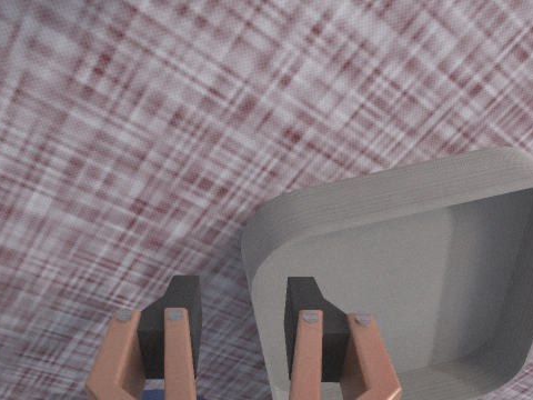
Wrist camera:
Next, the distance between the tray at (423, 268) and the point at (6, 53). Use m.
roughly 0.194 metres

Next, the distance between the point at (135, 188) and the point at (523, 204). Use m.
roughly 0.170 metres

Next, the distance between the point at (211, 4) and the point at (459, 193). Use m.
roughly 0.109 metres

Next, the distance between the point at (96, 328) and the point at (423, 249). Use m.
roughly 0.158 metres

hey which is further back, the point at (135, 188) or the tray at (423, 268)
the tray at (423, 268)

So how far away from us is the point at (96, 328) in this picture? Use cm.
roughly 20.4 centimetres

